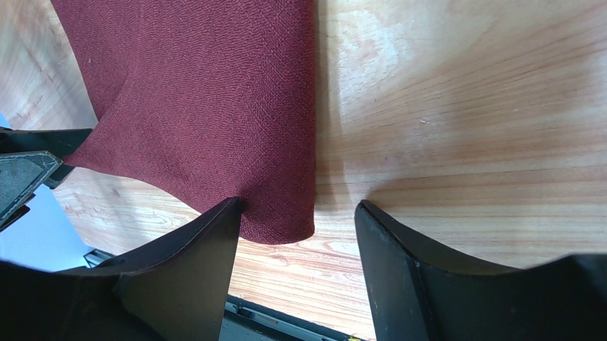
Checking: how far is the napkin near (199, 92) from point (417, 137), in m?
0.115
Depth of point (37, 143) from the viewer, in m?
0.284
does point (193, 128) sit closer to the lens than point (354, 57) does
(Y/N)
N.
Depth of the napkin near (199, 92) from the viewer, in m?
0.167
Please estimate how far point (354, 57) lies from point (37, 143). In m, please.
0.315
